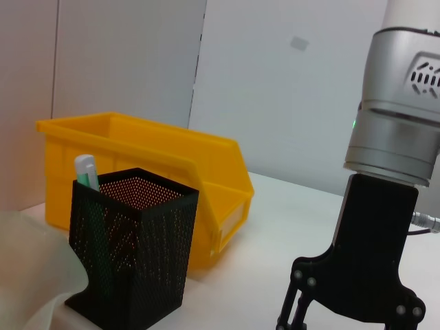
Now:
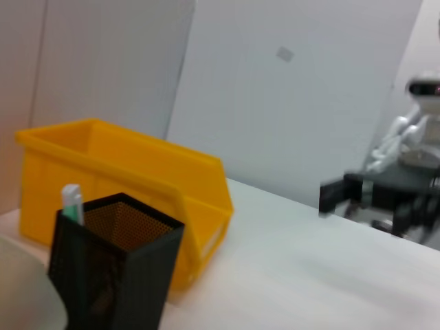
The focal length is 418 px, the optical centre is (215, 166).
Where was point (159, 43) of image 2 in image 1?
[174, 42]
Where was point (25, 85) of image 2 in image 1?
[44, 80]
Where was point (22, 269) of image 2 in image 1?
[45, 242]
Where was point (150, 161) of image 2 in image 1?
[168, 149]
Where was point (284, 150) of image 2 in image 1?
[305, 140]
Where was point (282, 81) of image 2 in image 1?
[298, 70]
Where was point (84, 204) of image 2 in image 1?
[98, 176]
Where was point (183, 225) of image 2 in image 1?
[196, 192]
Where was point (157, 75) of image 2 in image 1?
[173, 74]
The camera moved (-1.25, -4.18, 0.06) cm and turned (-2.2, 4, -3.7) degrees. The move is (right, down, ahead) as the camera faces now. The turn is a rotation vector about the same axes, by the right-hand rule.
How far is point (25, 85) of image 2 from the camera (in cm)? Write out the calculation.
In image 1: (44, 80)
Lens distortion: small
With the camera's turn undone = (44, 80) rotated by (2.2, -4, 3.7) degrees = (14, 48)
Parallax in y = 48 - 85 = -37 px
Pixels from centre = 48 - 166 = -118 px
Depth = (focal length * move down - pixels from centre * move ahead) / parallax = (418 * (-4.18) - (-118) * 0.06) / (-37) = (-1747.24 - (-7.08)) / (-37) = -1740.16 / (-37) = 47.0 cm
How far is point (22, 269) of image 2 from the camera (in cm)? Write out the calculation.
In image 1: (45, 242)
Lens distortion: small
With the camera's turn undone = (45, 242) rotated by (2.2, -4, 3.7) degrees = (7, 215)
Parallax in y = 215 - 269 = -54 px
Pixels from centre = 215 - 166 = 49 px
Depth = (focal length * move down - pixels from centre * move ahead) / parallax = (418 * (-4.18) - 49 * 0.06) / (-54) = (-1747.24 - 2.94) / (-54) = -1750.18 / (-54) = 32.4 cm
